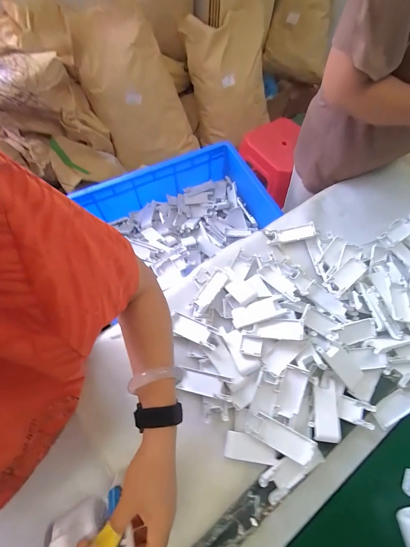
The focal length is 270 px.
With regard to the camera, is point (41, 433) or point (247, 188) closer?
point (41, 433)

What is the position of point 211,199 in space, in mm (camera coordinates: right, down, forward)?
(24, -244, 898)

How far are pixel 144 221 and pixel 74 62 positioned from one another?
2.808 ft

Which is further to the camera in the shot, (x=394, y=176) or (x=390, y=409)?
(x=394, y=176)

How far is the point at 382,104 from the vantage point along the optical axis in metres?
0.502

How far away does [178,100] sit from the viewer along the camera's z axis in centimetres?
134.8

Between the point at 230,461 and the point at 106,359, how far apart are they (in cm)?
27.3

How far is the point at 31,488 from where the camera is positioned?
416mm

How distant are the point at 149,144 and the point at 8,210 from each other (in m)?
1.429

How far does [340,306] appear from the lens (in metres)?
0.524

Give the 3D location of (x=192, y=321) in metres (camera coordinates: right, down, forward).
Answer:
(-0.022, 0.092, 0.501)

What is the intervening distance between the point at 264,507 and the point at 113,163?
4.740 ft

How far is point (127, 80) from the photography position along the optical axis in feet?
3.948

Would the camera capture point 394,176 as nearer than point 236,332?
No

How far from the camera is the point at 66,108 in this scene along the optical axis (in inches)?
43.23

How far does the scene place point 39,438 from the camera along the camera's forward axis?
0.257 metres

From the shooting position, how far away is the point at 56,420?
273 millimetres

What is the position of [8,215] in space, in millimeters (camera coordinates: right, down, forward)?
(-111, -32, 155)

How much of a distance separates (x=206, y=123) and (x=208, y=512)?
1617 mm

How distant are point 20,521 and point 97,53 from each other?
147.4 cm

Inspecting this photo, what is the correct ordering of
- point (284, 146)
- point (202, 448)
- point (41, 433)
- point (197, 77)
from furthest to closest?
point (197, 77), point (284, 146), point (202, 448), point (41, 433)

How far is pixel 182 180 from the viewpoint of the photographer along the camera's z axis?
87.3 cm

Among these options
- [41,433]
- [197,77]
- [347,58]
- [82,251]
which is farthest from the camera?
[197,77]
